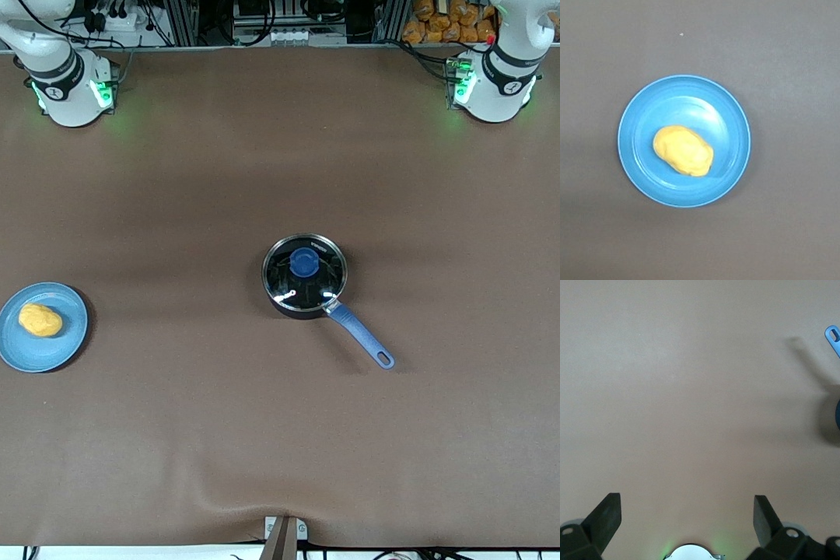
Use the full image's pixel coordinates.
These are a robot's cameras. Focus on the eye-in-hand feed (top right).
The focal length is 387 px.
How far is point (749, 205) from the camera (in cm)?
60.2
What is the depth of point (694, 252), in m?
0.618
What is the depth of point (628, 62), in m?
0.563
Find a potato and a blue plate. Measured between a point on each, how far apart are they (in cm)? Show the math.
Potato: at (684, 151), depth ≈ 54.0 cm
Blue plate: at (726, 112), depth ≈ 56.5 cm
Offset in the image plane ≈ 8.5 cm
Depth offset = 56.5 - 54.0 = 2.5 cm
Distance = √(offset in the image plane² + depth offset²) = √(8.5² + 2.5²) = 8.9 cm
